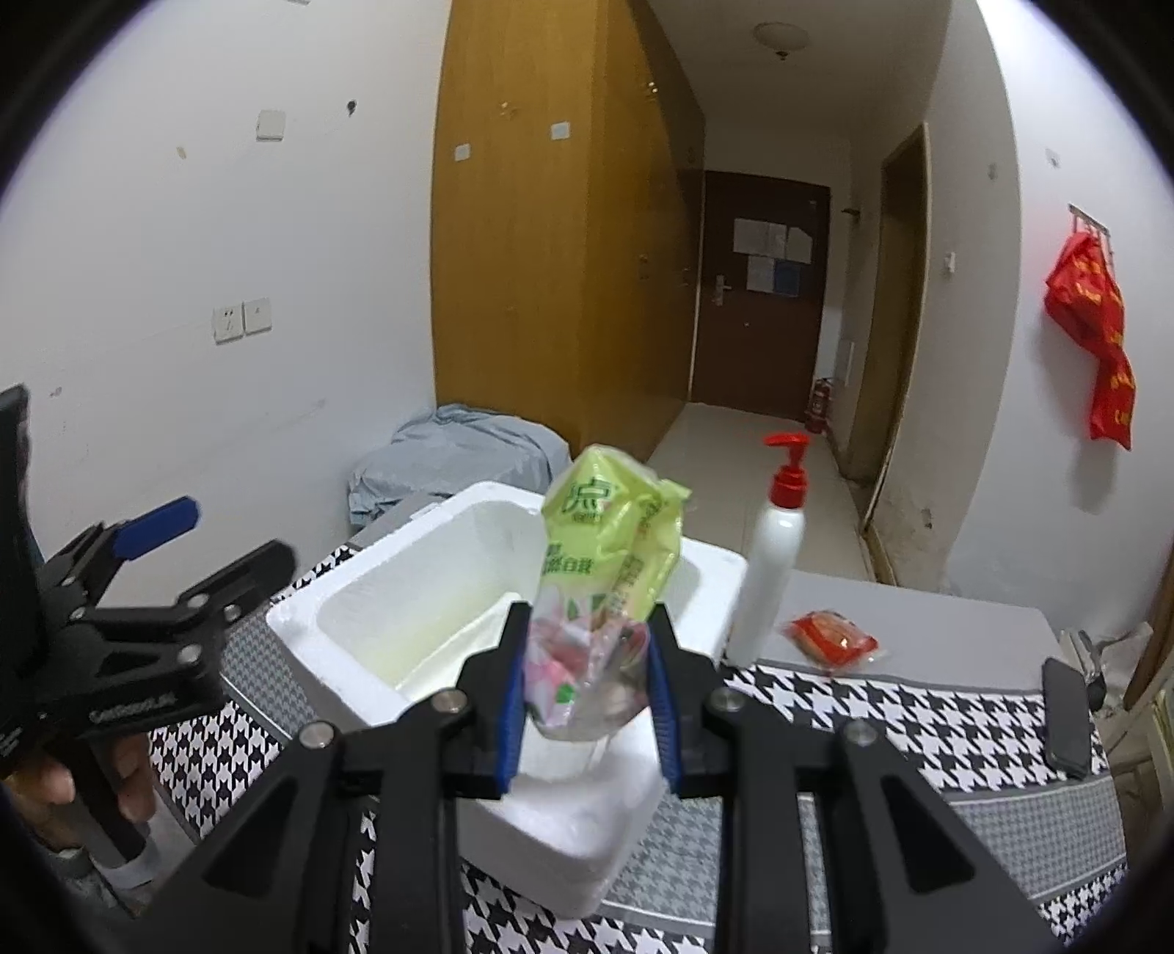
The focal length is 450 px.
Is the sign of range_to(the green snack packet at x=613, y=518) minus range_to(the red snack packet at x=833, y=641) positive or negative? negative
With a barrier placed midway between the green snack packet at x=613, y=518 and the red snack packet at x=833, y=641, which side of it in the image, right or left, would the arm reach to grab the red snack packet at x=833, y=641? right
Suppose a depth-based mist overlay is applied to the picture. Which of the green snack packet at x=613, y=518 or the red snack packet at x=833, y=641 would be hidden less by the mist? the green snack packet
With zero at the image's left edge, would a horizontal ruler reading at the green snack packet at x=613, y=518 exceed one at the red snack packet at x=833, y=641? no
